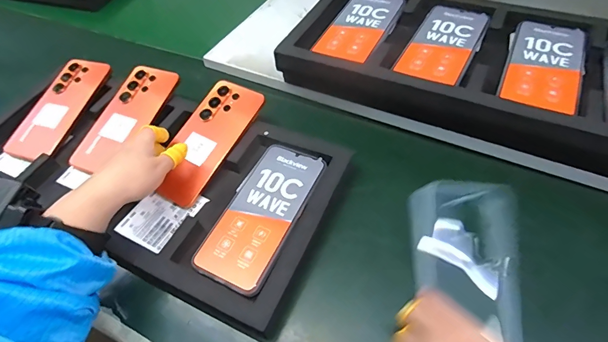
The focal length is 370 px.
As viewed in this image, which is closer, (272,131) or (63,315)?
(63,315)

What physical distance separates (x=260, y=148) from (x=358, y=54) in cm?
17.3

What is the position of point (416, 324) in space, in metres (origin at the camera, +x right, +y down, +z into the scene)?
(0.086, 0.118, 0.285)

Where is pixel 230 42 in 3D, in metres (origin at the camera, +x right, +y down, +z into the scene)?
(-0.120, -0.209, 0.605)

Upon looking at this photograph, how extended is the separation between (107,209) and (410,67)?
367mm

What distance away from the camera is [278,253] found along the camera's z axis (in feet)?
1.218

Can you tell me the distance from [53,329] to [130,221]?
14.7 cm

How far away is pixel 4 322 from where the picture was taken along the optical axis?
0.272 meters

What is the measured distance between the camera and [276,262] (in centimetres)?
36.2

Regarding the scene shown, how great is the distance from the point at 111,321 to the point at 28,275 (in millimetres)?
114

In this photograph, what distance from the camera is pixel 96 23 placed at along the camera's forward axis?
766 mm

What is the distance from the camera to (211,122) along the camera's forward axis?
18.70 inches

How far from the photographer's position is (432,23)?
50.4cm

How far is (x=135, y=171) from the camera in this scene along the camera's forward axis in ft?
1.193

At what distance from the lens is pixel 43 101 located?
53.8 cm

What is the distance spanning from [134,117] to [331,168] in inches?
11.03

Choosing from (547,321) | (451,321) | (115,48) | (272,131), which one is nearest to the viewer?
(451,321)

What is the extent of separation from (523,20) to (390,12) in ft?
0.566

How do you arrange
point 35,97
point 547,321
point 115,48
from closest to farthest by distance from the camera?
point 547,321 → point 35,97 → point 115,48

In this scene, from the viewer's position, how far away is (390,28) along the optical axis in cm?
51.5

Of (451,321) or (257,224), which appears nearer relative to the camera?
(451,321)

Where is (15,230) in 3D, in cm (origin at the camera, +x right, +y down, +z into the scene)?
(-22.8, 4.7, 29.3)

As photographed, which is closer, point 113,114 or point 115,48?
point 113,114
